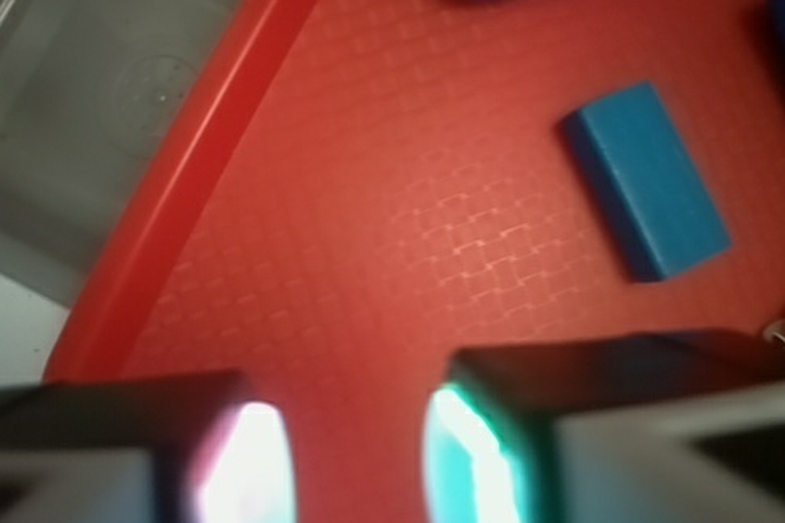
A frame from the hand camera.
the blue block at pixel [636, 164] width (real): 0.032 m
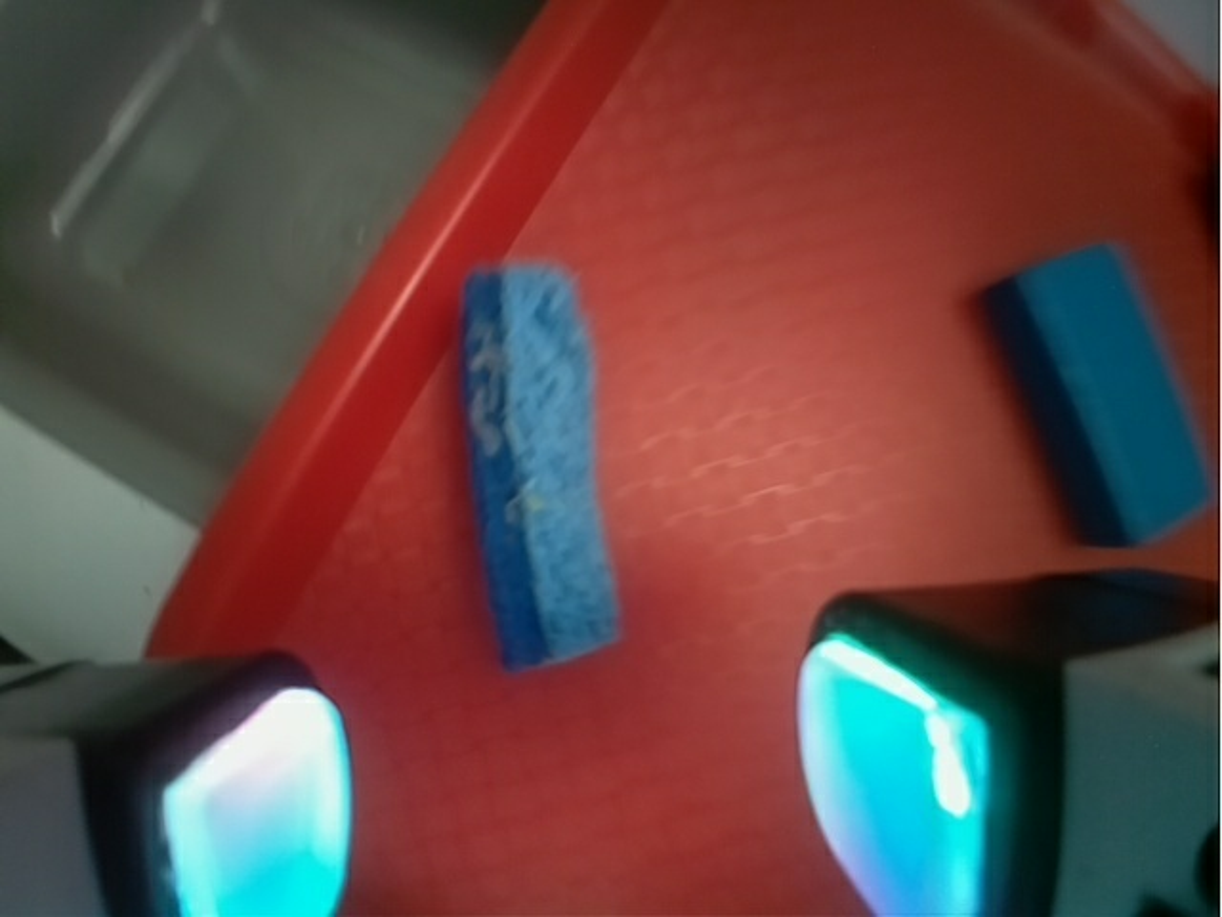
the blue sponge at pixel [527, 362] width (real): 0.021 m
